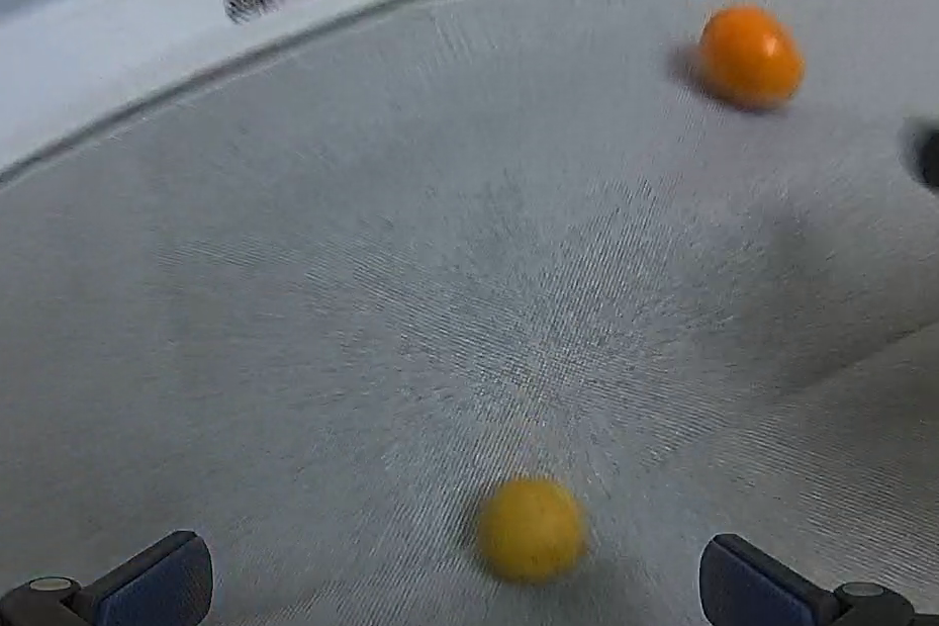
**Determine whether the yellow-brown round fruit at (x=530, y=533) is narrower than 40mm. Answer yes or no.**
yes

